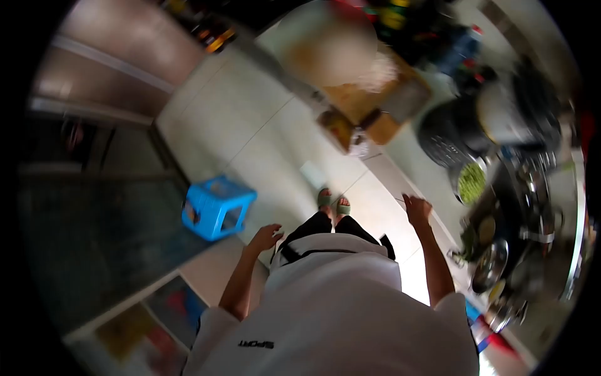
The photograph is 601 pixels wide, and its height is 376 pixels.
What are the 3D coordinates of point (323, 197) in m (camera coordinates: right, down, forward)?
(0.109, 0.110, 1.393)

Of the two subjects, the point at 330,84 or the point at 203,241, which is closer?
the point at 330,84

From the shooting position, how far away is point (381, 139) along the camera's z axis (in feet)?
1.861

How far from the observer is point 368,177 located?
1316mm

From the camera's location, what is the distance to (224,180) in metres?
1.415

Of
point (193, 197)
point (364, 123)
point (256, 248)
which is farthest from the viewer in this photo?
point (193, 197)

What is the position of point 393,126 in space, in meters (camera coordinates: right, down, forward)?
(0.272, -0.176, 0.552)

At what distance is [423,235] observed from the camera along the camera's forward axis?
470 millimetres

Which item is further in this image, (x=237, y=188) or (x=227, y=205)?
(x=237, y=188)

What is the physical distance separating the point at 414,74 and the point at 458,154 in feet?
1.128

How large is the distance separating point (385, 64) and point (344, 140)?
0.337m

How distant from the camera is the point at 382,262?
1.211 feet

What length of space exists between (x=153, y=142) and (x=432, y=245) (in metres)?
2.317

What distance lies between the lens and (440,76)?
515 millimetres

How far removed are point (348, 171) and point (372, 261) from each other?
1025 mm

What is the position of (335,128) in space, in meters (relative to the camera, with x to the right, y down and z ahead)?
(0.108, -0.210, 0.722)

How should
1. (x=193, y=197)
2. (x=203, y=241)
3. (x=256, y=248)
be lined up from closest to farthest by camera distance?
(x=256, y=248)
(x=193, y=197)
(x=203, y=241)

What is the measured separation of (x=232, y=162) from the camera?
4.862 ft

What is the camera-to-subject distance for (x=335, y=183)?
1.396m

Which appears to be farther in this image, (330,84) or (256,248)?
(330,84)

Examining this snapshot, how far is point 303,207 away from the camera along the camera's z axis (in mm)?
1450

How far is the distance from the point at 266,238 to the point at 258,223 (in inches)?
37.83

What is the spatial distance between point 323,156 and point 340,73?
0.828m
